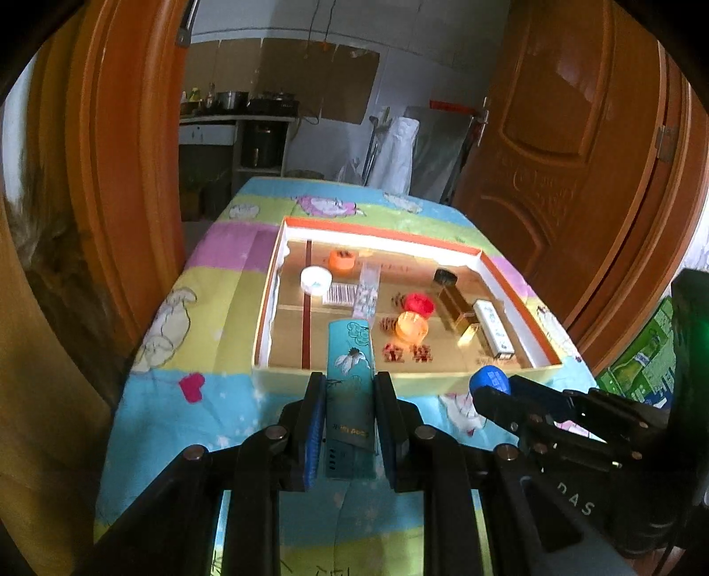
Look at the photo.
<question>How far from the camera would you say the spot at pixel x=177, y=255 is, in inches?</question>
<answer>9.9 inches.</answer>
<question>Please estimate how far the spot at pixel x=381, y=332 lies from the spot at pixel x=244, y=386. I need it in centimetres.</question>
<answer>The distance is about 13.0 centimetres.</answer>
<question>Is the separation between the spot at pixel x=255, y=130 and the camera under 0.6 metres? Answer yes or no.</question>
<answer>No</answer>
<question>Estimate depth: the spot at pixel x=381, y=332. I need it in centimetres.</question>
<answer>Looks like 25.0 centimetres.</answer>
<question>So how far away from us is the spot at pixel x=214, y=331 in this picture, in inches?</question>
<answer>Looks like 8.3 inches.</answer>
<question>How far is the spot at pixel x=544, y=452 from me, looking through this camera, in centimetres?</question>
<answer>It's roughly 7.8 centimetres from the lens.</answer>
